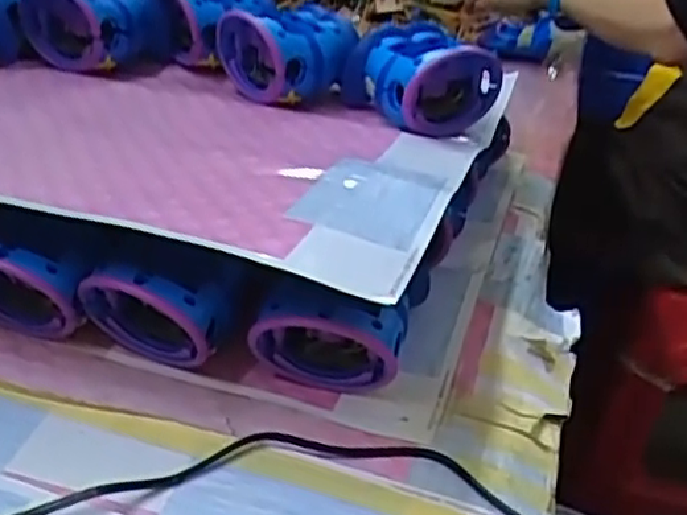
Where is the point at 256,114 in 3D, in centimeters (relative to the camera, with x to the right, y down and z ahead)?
(-6.2, -10.3, 62.0)

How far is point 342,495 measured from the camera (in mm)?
419

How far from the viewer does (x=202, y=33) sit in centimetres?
65.6

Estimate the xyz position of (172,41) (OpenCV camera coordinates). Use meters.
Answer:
(-0.139, -0.175, 0.697)

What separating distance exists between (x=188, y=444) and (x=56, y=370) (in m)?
0.097

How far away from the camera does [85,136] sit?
1.734 feet

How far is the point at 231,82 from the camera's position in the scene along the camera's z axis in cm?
66.2

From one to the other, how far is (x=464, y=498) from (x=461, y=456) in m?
0.030

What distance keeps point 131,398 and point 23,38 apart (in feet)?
1.103

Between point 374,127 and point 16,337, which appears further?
point 374,127

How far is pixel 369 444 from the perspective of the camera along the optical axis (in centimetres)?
45.1

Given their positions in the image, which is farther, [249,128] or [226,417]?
[249,128]

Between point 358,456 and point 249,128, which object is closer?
point 358,456

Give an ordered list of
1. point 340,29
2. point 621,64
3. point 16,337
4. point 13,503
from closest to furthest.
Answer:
point 13,503 < point 16,337 < point 340,29 < point 621,64

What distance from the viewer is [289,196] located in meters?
0.483

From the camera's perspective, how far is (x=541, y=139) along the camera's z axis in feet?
2.805

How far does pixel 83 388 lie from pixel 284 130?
22.4cm

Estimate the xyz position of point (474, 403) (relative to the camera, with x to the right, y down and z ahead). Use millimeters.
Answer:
(75, 83, 495)

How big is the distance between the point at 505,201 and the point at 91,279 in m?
0.364

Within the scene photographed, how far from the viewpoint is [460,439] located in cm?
46.3

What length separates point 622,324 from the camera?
1125mm

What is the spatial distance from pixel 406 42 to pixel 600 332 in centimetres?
62.7

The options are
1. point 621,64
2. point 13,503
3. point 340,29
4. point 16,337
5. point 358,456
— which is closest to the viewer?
point 13,503
